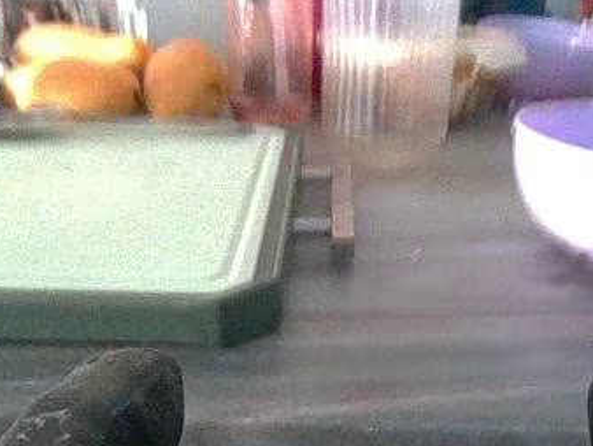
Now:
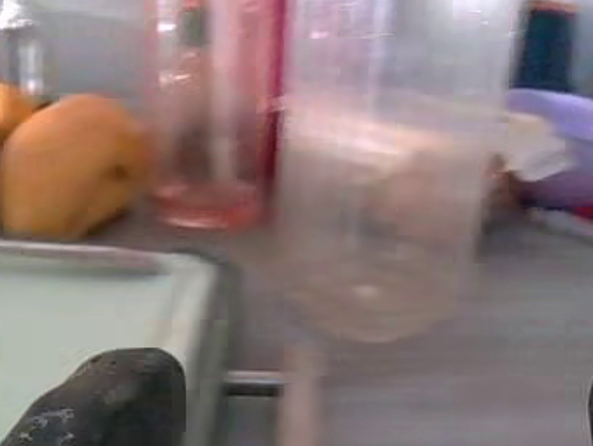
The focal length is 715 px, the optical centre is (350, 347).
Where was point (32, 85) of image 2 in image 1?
[141, 40]
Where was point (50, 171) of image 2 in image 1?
[175, 82]
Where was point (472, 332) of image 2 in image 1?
[452, 163]
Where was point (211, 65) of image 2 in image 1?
[273, 8]
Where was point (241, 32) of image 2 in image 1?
out of view
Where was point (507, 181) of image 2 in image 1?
[482, 76]
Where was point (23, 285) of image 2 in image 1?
[175, 139]
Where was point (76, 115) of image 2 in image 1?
[185, 49]
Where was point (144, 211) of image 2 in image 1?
[231, 115]
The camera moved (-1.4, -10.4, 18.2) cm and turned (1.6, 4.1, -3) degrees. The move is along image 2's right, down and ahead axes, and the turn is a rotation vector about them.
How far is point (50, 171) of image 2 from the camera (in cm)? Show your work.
Same point in image 1: (175, 82)
Lens distortion: small
Corrected for the turn = (175, 82) rotated by (-1.6, -4.1, 3) degrees = (136, 89)
Shift in x = 136 − 50 = 86 px
Pixels from centre = 136 − 350 = -214 px
Depth = (focal length × move right − pixels from centre × move ahead) ÷ shift = (715 × (-1.4) − (-214) × 18.2) ÷ 86 = (-1001 − (-3894.8)) ÷ 86 = 2893.8 ÷ 86 = 33.6 cm
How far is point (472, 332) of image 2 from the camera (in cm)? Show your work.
Same point in image 1: (452, 163)
Lens distortion: small
Corrected for the turn = (452, 163) rotated by (-1.6, -4.1, 3) degrees = (409, 190)
Shift in y = 190 − 332 = -142 px
Pixels from centre = 190 − 347 = -157 px
Depth = (focal length × move down − pixels from centre × move ahead) ÷ shift = (715 × (-10.4) − (-157) × 18.2) ÷ (-142) = (-7436 − (-2857.4)) ÷ (-142) = -4578.6 ÷ (-142) = 32.2 cm
